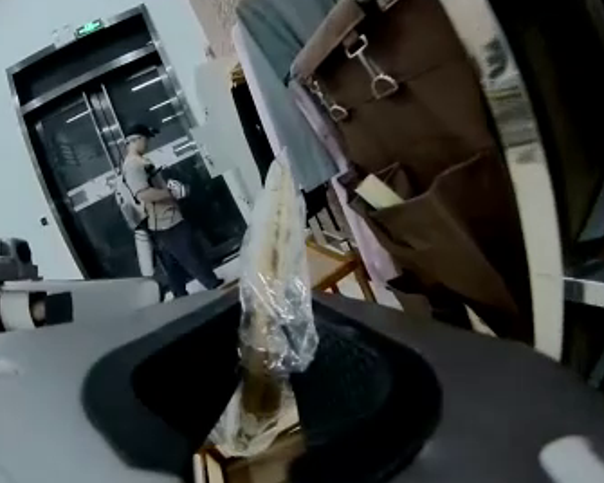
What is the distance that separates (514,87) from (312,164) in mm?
492

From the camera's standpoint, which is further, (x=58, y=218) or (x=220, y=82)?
(x=58, y=218)

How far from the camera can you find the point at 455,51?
15.5cm

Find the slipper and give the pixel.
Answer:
[273,274]

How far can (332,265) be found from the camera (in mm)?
669

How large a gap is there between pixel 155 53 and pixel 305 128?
3.12 metres

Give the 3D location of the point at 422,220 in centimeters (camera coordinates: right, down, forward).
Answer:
(10.3, -1.4, 22.9)

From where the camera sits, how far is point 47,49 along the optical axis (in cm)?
181.2

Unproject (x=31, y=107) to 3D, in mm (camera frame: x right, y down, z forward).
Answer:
(-3135, -1302, 1987)

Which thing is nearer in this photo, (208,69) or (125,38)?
(208,69)

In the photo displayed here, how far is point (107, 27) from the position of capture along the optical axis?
201.8 centimetres

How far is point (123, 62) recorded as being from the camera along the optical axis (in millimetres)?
2235

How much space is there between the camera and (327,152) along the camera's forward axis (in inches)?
22.36

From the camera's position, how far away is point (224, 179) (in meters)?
3.09

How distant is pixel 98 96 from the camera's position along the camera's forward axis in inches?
93.10

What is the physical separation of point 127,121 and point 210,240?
174.9 centimetres

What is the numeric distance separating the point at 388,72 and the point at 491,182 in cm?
13.1

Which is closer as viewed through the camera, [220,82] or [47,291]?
[47,291]
